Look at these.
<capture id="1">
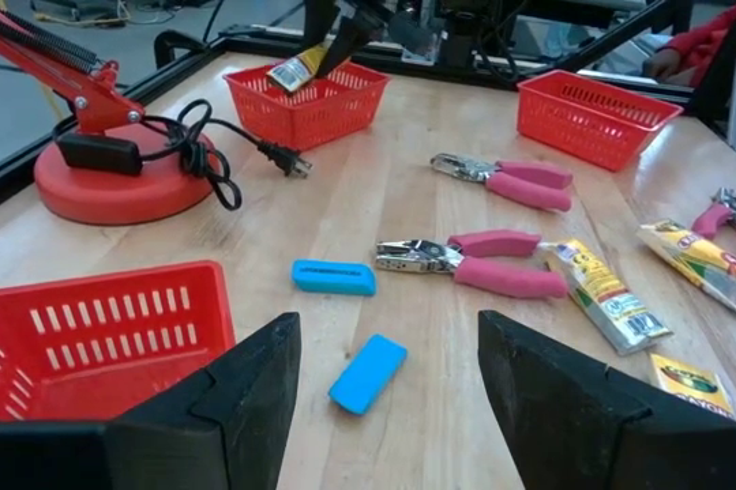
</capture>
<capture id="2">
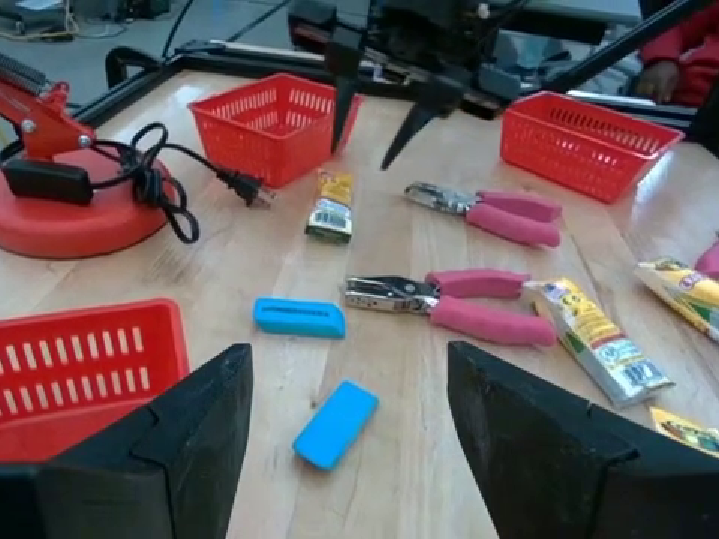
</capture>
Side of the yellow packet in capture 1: right.
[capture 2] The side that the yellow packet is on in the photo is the right.
